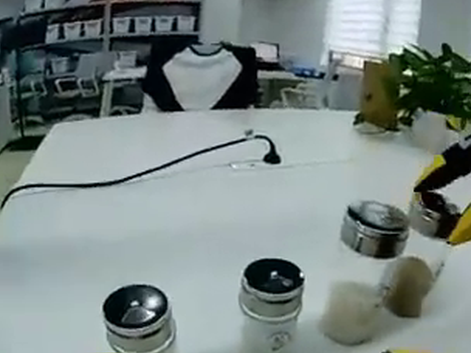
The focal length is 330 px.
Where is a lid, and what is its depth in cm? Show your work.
Position in the image: (273, 279)
Endpoints: (242, 280), (304, 280)
Span in the image = 304 - 242 = 62 px
Real span ≈ 4.3 cm
Depth = focal length * real span / span in the image = 330 * 4.3 / 62 = 22.9 cm
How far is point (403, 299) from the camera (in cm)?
30.6
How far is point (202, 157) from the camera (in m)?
0.70
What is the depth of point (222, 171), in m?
0.63
